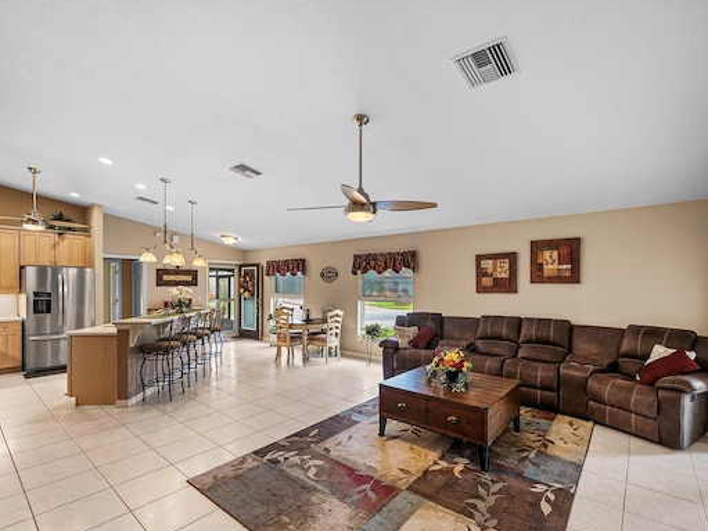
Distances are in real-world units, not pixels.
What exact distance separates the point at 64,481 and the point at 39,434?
124 centimetres

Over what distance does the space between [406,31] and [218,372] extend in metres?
5.63

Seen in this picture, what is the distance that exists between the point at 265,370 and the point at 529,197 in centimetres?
491

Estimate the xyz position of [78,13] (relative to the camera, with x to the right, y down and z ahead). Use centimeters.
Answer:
(-165, -150, 226)

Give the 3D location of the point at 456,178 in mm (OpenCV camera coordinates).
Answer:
(1184, -975, 4009)

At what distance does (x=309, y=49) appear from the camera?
7.63 ft

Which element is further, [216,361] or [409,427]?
[216,361]

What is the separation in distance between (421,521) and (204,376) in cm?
455

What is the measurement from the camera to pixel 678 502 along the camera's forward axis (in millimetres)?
2193

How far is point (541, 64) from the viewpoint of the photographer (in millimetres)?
2205

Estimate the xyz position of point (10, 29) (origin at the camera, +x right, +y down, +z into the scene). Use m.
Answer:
(-2.25, -1.53, 2.48)

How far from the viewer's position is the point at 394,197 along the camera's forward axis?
466 centimetres

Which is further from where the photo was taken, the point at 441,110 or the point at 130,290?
the point at 130,290

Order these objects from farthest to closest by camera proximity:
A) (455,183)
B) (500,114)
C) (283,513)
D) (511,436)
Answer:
(455,183), (511,436), (500,114), (283,513)

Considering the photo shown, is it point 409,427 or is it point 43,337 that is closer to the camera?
point 409,427

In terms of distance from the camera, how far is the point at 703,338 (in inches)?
139

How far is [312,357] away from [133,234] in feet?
15.6

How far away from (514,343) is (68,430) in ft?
18.0

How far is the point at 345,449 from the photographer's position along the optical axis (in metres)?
3.03

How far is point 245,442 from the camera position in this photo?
10.5 ft

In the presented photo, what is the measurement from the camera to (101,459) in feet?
9.49

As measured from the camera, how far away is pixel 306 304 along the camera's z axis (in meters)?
8.51

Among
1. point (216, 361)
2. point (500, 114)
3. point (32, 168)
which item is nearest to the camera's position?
point (500, 114)
